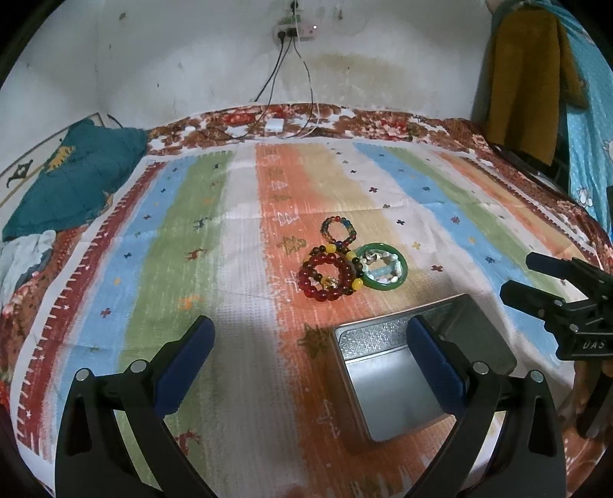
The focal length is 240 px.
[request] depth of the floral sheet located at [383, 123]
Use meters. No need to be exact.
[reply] 0.89
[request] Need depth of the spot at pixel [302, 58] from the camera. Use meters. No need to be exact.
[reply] 0.77
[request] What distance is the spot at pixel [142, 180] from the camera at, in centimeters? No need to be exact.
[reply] 51
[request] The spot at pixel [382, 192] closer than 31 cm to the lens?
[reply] No.
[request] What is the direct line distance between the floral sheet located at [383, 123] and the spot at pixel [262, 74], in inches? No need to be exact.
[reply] 23
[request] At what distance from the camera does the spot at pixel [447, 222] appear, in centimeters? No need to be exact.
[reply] 40
